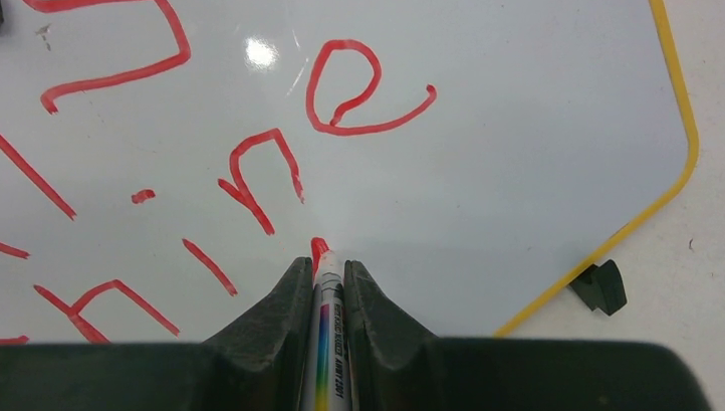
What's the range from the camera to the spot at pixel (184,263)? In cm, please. It's about 16.7 centimeters away.
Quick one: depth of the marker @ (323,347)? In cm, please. Roughly 9.9 centimeters.
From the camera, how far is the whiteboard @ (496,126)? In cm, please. The camera is 19.3 centimeters from the whiteboard @ (496,126).
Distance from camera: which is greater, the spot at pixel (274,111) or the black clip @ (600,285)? That would be the black clip @ (600,285).
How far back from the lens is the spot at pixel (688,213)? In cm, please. I'd estimate 26.3 centimeters.
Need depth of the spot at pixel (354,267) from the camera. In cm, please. Depth: 13.1 centimeters.
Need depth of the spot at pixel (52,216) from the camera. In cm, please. Roughly 14.6 centimeters from the viewpoint.
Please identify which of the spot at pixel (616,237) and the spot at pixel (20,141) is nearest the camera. It looks like the spot at pixel (20,141) is nearer.
